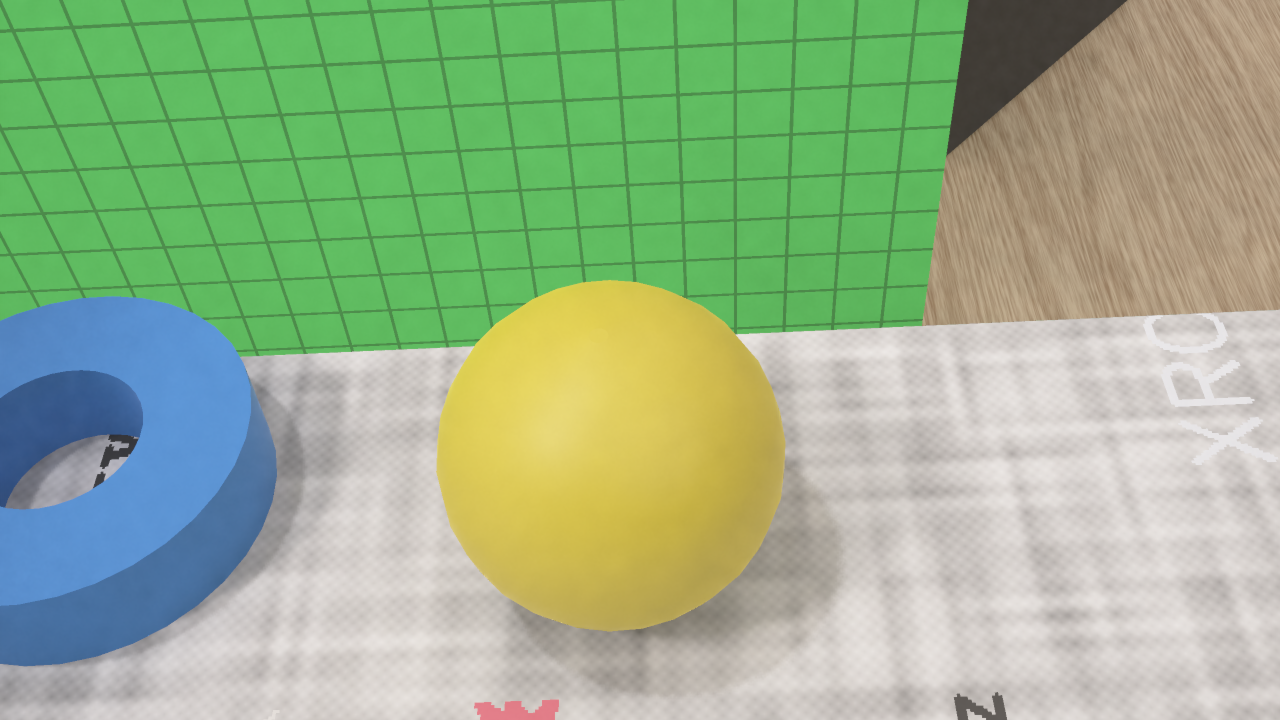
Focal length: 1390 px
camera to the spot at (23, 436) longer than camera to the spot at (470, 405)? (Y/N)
Y
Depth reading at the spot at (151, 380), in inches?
10.1 inches
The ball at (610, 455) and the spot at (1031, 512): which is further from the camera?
the spot at (1031, 512)
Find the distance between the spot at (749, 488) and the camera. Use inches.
8.2 inches
